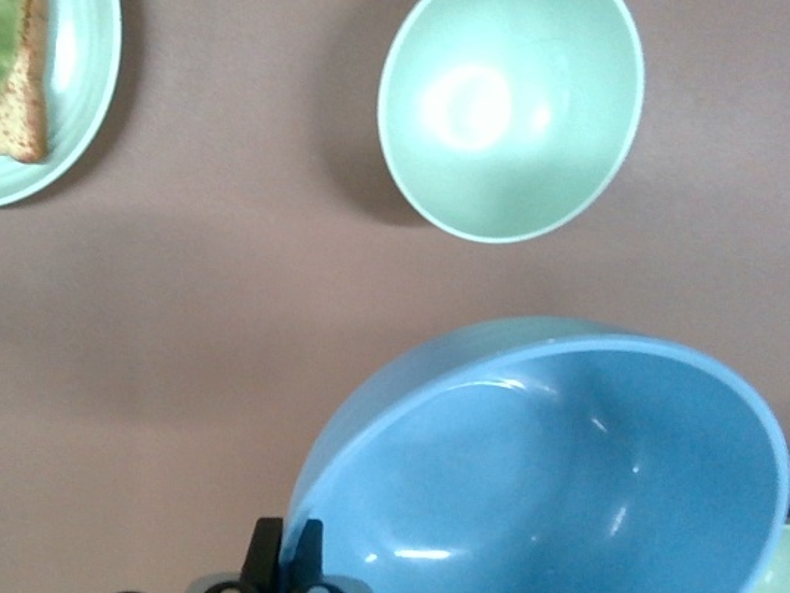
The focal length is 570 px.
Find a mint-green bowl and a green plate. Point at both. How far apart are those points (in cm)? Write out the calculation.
Mint-green bowl: pixel (511, 112), depth ≈ 32.6 cm
Green plate: pixel (69, 100), depth ≈ 30.5 cm
Offset across the image ≈ 24.5 cm
Depth offset = 32.6 - 30.5 = 2.1 cm
Distance = √(offset across the image² + depth offset²) = √(24.5² + 2.1²) = 24.6 cm
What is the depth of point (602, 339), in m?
0.117
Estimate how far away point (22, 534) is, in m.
0.420
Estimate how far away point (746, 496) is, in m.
0.147
